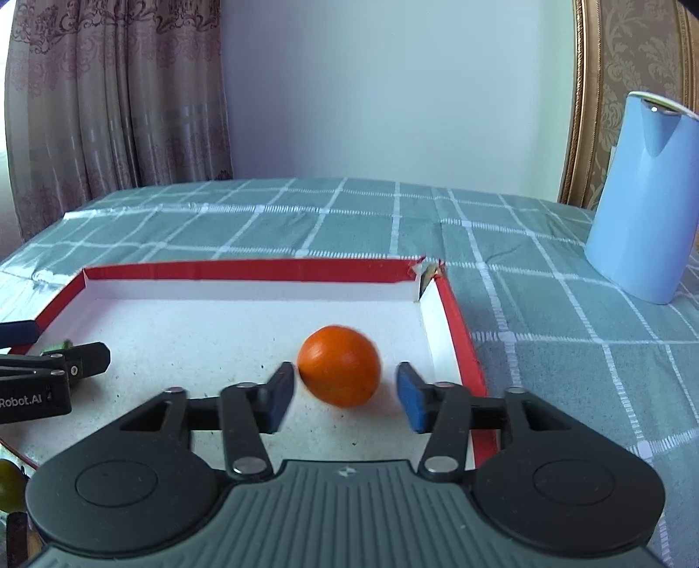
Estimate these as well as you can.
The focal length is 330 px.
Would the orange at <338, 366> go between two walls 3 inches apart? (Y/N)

Y

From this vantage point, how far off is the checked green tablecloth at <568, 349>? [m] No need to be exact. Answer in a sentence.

The checked green tablecloth at <568, 349> appears at a camera distance of 0.20 metres.

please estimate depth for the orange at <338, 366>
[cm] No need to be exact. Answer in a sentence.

Seen from the camera, the orange at <338, 366> lies at a depth of 13 centimetres.

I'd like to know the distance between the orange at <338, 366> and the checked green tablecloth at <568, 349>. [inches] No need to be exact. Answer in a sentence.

Measured point to point, the orange at <338, 366> and the checked green tablecloth at <568, 349> are 7 inches apart.

